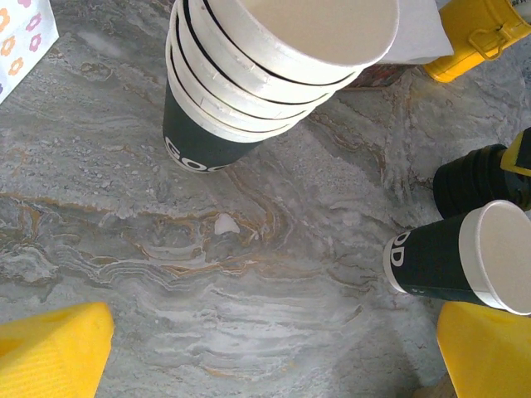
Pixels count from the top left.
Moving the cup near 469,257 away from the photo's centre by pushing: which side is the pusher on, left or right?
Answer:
Left.
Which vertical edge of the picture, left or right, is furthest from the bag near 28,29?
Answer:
Right.
